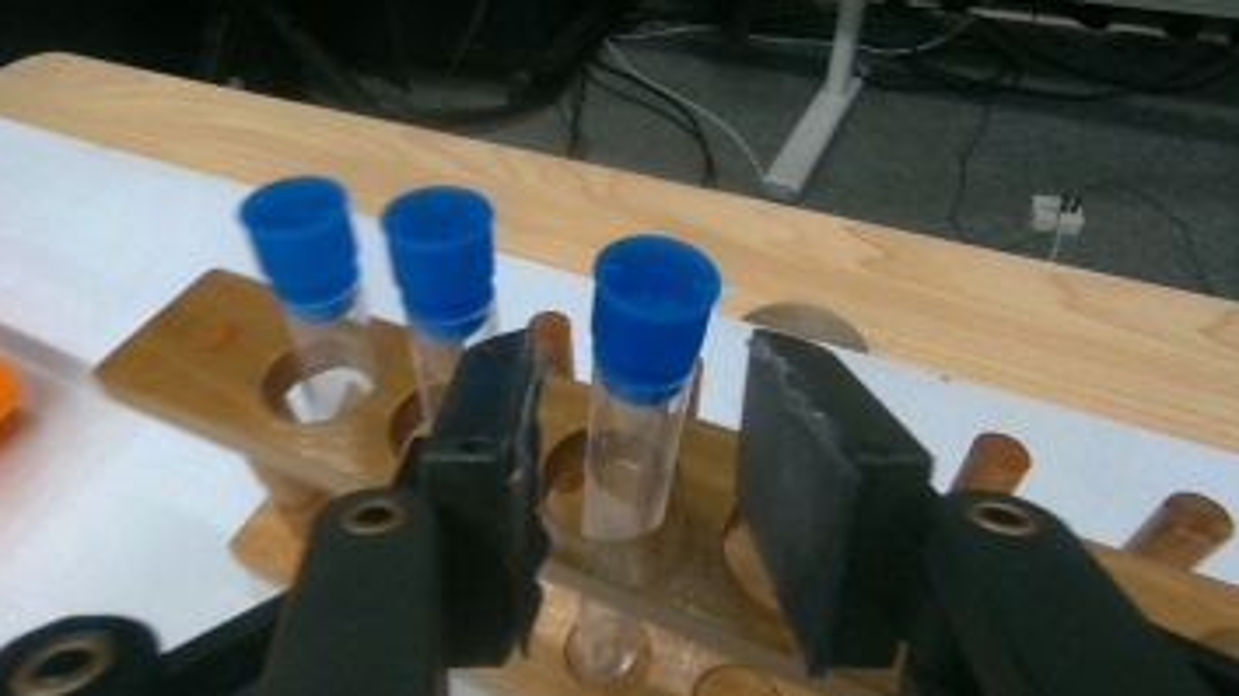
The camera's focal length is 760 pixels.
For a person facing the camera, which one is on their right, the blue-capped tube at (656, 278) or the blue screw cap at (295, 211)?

The blue screw cap

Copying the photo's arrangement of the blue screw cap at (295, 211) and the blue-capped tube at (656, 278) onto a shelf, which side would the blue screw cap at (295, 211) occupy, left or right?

Left

